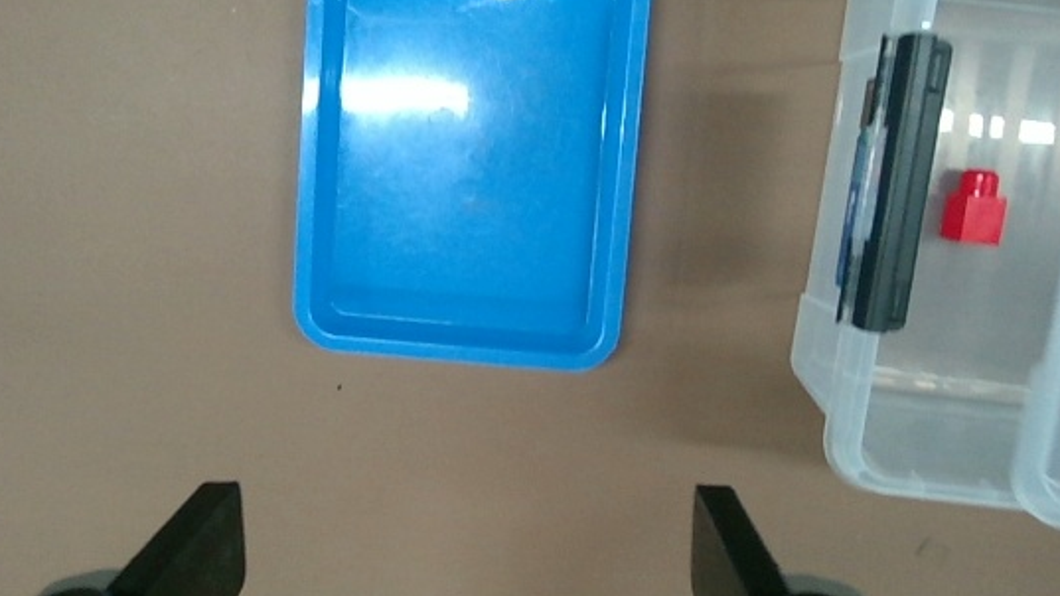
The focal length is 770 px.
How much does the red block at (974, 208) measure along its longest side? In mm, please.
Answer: 60mm.
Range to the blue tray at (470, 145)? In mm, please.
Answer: 626mm.
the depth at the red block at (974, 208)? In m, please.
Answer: 0.59m.
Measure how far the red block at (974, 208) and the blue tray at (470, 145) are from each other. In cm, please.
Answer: 40cm.
